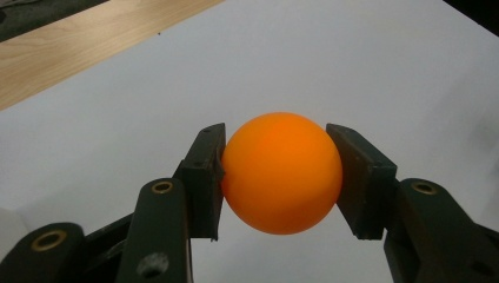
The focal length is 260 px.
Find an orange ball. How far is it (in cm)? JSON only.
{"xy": [281, 162], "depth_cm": 8.0}
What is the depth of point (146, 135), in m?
0.244
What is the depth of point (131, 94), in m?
0.259
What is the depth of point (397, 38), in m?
0.348
